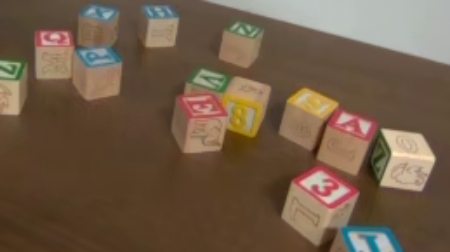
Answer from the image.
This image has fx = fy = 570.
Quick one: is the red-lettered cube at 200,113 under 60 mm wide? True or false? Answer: True
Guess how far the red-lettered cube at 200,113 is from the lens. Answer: Approximately 39.2 cm
